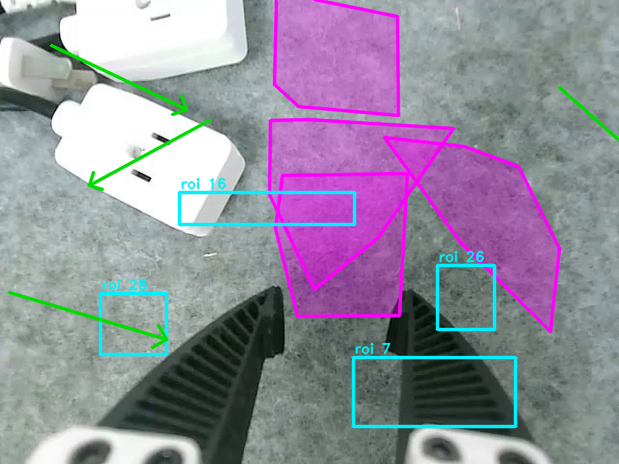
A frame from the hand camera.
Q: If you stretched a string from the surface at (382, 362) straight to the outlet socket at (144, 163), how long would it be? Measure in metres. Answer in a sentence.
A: They're about 0.094m apart.
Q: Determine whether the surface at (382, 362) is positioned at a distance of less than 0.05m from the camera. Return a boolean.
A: False
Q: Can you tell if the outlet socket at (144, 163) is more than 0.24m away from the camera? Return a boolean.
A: False
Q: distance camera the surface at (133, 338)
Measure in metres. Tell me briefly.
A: 0.141m from the camera.
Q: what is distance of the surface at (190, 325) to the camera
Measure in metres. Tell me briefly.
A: About 0.141m.
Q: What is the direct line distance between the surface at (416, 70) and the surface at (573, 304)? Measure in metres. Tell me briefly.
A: Looks like 0.091m.
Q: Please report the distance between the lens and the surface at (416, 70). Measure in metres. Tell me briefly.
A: Depth: 0.149m.
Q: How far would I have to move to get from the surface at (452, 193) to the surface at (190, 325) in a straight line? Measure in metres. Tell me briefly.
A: Estimated: 0.095m.
